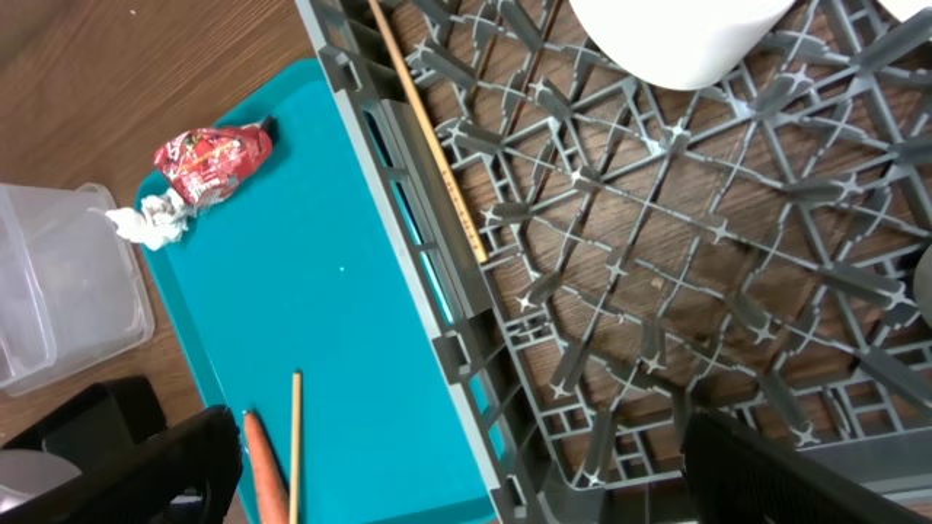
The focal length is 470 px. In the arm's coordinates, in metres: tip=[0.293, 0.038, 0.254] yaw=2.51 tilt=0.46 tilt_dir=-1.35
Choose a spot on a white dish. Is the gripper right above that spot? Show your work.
White dish: pixel (685, 29)
Spot straight below the gripper: (591, 266)
Gap right in the image ≈ 0.046 m
Gap up in the image ≈ 0.125 m
Image right, in the arm's axes = (cos(yaw), sin(yaw)) = (cos(2.51), sin(2.51)) = (-0.807, 0.590)
Image up, in the arm's axes = (-sin(yaw), cos(yaw)) = (-0.590, -0.807)
Move = gap right · image right + gap up · image up = 0.046 · (-0.807, 0.590) + 0.125 · (-0.590, -0.807) = (-0.111, -0.074) m
Goal = tip + move = (0.293, 0.038) + (-0.111, -0.074) = (0.182, -0.036) m
Length of the move = √((-0.111)² + (-0.074)²) = 0.133 m
Lined up (within 0.02 m)? 0.133 ≥ 0.02, so no
